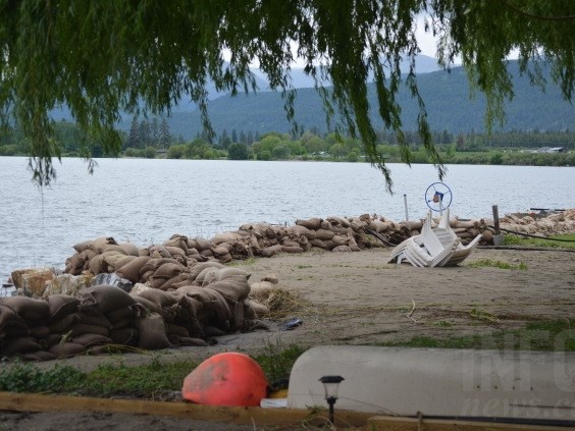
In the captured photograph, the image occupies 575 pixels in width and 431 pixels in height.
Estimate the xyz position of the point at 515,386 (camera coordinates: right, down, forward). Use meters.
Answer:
(1.44, 1.08, 5.77)

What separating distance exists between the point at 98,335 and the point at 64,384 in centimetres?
226

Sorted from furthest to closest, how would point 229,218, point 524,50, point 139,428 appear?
point 229,218
point 524,50
point 139,428

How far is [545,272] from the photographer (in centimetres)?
1737

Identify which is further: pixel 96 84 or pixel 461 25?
pixel 461 25

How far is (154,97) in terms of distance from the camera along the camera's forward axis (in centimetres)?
713

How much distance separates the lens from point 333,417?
226 inches

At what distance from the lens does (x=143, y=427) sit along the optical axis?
5.85 m

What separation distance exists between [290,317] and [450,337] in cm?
348

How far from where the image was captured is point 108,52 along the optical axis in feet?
19.9

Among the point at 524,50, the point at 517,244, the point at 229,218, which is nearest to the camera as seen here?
the point at 524,50

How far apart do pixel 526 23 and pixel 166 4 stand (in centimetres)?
520

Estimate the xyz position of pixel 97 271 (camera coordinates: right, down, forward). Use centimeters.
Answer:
(-380, 112, 1814)

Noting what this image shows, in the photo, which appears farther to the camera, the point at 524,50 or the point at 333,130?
the point at 524,50

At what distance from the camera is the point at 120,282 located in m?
14.2

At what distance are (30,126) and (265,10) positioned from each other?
7.36 ft

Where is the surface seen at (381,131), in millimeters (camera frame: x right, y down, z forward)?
(965, -856, 9333)

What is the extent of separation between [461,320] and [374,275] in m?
5.83

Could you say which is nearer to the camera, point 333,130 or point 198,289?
point 333,130

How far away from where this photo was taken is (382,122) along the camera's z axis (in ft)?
26.6

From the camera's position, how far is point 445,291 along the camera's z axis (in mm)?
14728

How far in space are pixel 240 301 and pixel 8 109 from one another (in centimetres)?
620

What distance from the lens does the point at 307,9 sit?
7608mm
